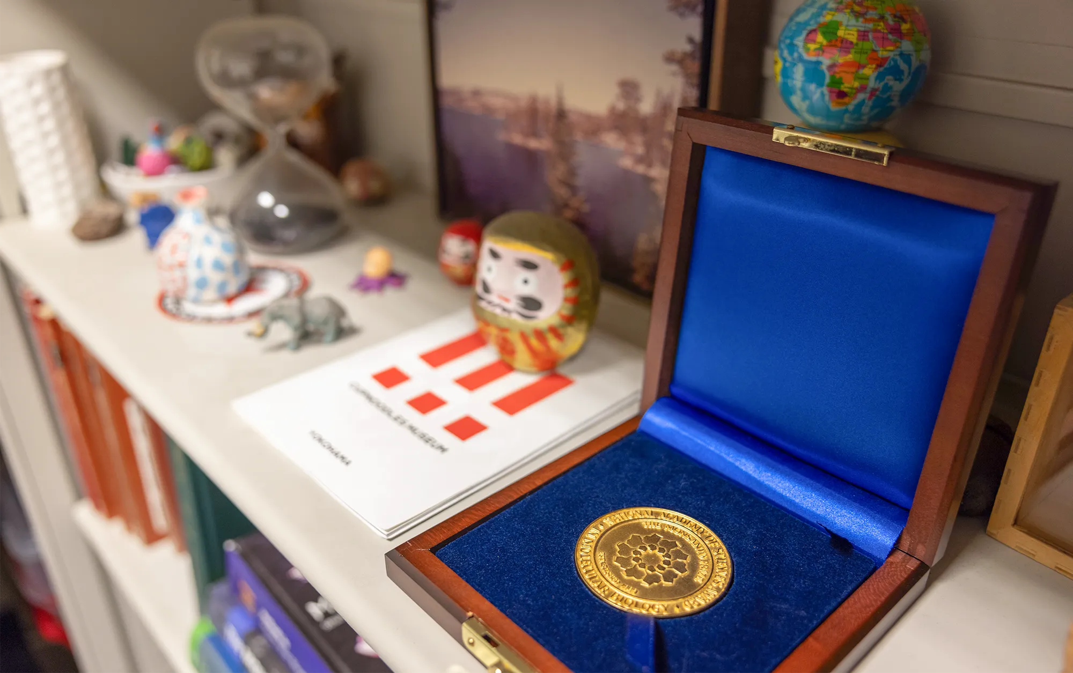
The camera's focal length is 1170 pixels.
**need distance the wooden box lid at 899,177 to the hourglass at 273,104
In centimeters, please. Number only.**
47.1

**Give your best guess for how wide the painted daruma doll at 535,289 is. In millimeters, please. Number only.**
67

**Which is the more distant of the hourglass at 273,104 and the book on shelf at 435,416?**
hourglass

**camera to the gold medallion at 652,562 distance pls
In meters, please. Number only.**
0.510

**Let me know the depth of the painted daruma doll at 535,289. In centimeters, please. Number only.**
62.3

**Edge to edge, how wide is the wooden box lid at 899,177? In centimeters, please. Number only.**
16.4

